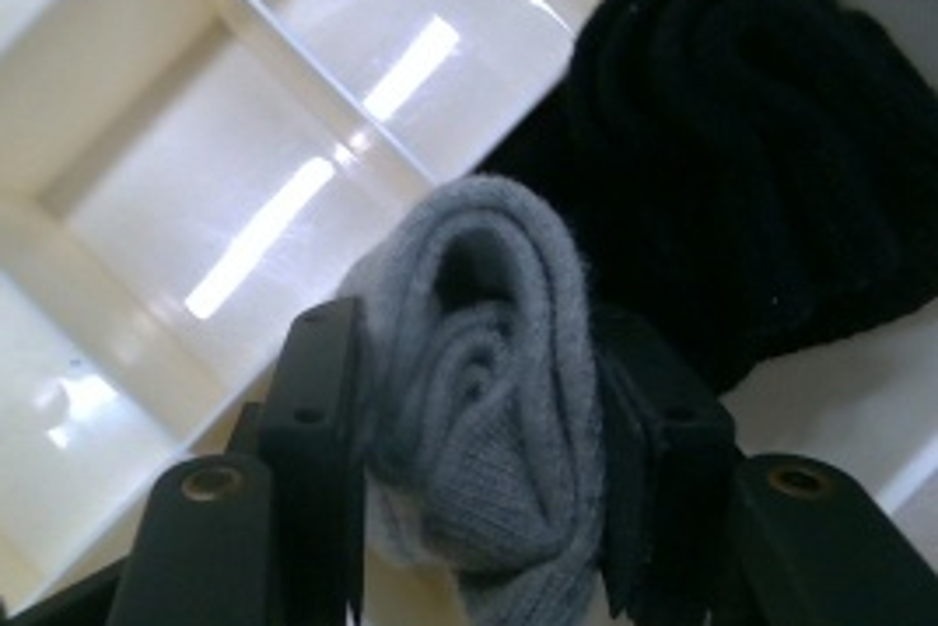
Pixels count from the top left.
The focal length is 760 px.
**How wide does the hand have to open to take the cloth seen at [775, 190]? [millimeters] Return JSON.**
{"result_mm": 62}

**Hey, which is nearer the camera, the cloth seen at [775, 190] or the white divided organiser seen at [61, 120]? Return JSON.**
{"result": "cloth"}

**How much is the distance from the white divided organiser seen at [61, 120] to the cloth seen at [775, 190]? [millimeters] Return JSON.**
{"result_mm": 124}

